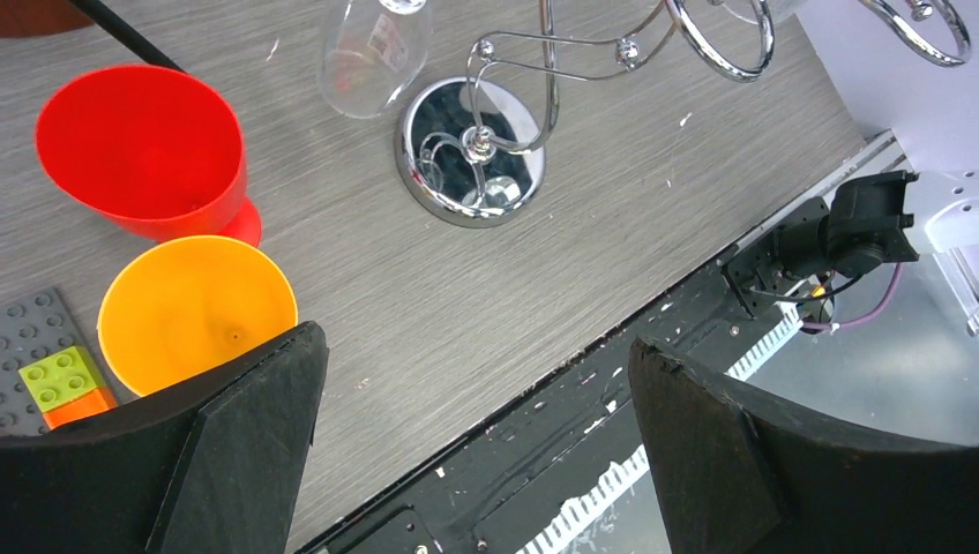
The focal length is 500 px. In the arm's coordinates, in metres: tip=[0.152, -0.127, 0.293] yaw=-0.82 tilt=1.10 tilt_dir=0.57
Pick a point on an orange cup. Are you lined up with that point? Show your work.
Orange cup: at (199, 302)
Where the gripper would land if lowered straight down: (367, 363)
Gap right in the picture ~ -0.112 m
Gap up in the picture ~ 0.032 m
Picture right, in the arm's axes = (cos(yaw), sin(yaw)) = (cos(-0.82), sin(-0.82)) = (0.682, -0.731)
Picture up, in the arm's axes = (-sin(yaw), cos(yaw)) = (0.731, 0.682)
Move = gap right * picture right + gap up * picture up = -0.112 * (0.682, -0.731) + 0.032 * (0.731, 0.682) = (-0.053, 0.104) m
Target = tip + move = (0.152, -0.127) + (-0.053, 0.104) = (0.099, -0.023) m
Length of the move = sqrt((-0.053)**2 + 0.104**2) = 0.117 m
Lined up (within 0.02 m)? 0.117 >= 0.02, so no
